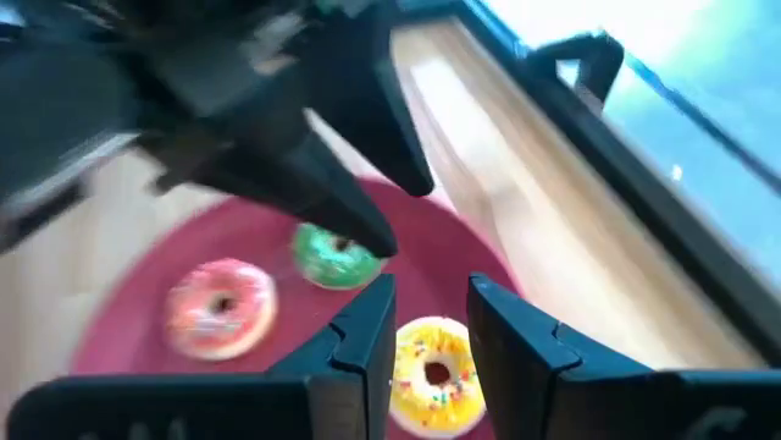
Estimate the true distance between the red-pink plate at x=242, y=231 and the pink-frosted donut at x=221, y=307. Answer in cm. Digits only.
4
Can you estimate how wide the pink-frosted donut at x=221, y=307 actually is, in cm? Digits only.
5
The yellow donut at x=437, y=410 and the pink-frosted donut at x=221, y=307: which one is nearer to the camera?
yellow donut
